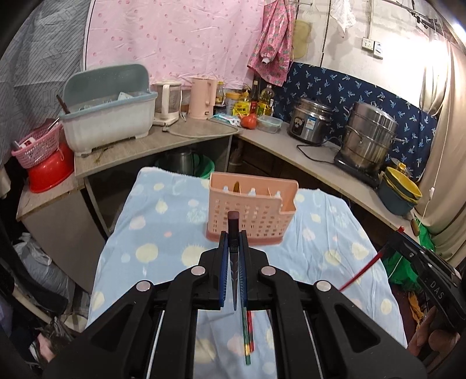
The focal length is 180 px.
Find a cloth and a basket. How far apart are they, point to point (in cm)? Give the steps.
Cloth: at (271, 58), depth ≈ 98.7 cm
Basket: at (266, 215), depth ≈ 35.4 cm
Offset in the image plane ≈ 98.2 cm
Depth offset = 98.7 - 35.4 = 63.3 cm
Total distance = √(offset in the image plane² + depth offset²) = √(98.2² + 63.3²) = 116.8 cm
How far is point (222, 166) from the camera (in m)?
1.077
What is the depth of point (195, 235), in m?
0.406
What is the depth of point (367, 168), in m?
0.721
